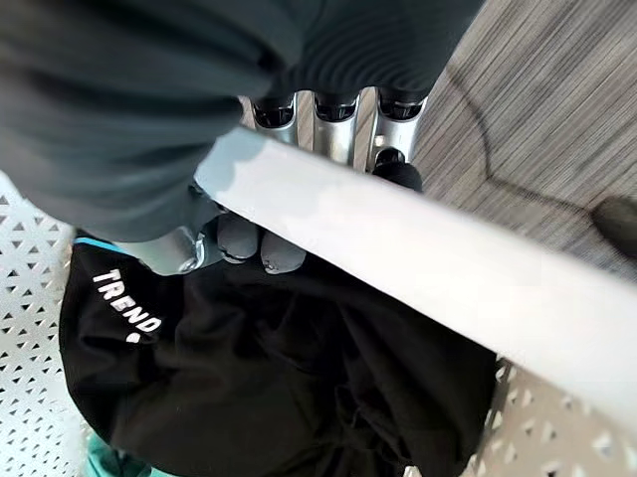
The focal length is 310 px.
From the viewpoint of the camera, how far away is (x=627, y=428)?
6.5cm

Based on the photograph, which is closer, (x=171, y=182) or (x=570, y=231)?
(x=171, y=182)

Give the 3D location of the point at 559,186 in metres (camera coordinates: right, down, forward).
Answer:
(0.463, -0.121, 0.567)

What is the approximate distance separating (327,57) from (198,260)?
0.070m

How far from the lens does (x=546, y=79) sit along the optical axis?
515 millimetres

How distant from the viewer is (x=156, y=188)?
67 mm

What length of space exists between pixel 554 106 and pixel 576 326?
0.640 m

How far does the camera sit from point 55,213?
0.065 meters

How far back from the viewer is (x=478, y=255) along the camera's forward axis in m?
0.074

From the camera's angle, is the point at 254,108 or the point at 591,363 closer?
the point at 591,363

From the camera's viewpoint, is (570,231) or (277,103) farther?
(570,231)

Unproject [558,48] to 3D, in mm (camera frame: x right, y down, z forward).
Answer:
(406, -326, 493)

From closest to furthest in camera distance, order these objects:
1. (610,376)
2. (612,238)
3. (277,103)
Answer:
(610,376)
(277,103)
(612,238)

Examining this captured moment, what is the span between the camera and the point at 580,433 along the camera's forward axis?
0.075m

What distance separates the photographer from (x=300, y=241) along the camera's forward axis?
3.63 inches

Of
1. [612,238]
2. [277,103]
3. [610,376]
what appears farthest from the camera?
[612,238]

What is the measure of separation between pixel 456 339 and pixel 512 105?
60.9cm

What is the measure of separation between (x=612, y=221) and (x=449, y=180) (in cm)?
26.9

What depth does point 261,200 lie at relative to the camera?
93 millimetres

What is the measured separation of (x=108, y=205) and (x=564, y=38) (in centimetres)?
69.7

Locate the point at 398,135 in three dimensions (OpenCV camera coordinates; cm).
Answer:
(3.6, -4.4, 11.8)

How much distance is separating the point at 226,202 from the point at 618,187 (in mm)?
706

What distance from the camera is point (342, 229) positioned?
0.084 m
